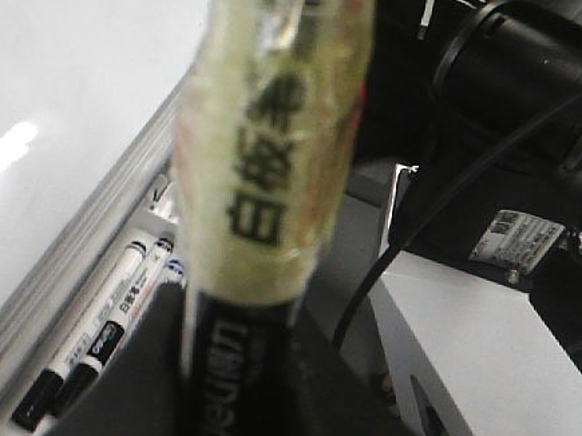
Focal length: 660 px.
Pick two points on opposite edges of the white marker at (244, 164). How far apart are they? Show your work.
Physical size ≈ 2.2 cm
Edges: (175, 153), (345, 181)
Size in pixels = √((345 − 175)² + (181 − 153)²) = 172 px
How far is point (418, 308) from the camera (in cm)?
41.4
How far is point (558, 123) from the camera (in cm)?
34.8
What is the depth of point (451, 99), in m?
0.389
